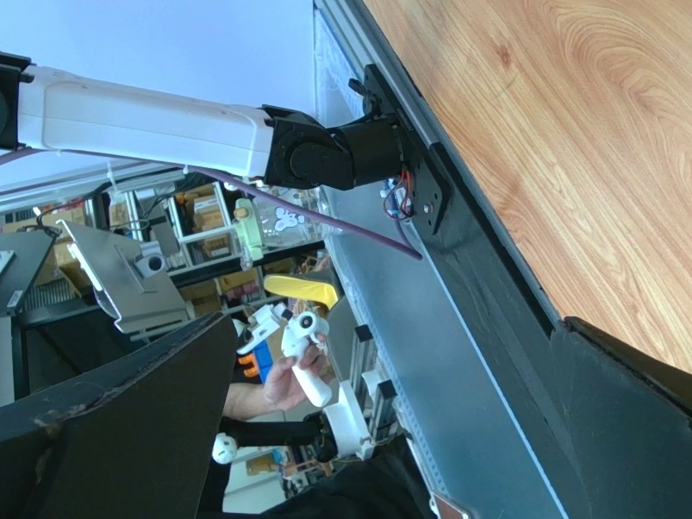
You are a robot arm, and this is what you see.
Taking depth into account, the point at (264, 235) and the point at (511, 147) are twenty-seven inches apart.
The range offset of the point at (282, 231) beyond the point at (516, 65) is twenty-six inches.
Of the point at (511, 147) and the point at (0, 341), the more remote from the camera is the point at (0, 341).
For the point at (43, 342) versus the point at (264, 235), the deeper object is the point at (43, 342).
